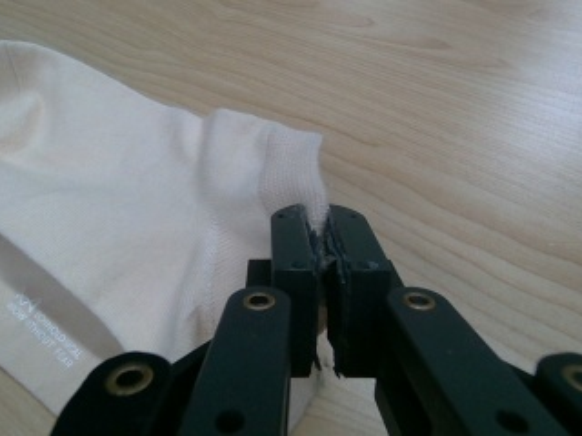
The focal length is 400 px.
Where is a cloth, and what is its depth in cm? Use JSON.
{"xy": [84, 229], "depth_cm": 13.9}
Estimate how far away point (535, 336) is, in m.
0.145
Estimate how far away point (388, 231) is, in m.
0.172
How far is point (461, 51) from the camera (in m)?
0.233
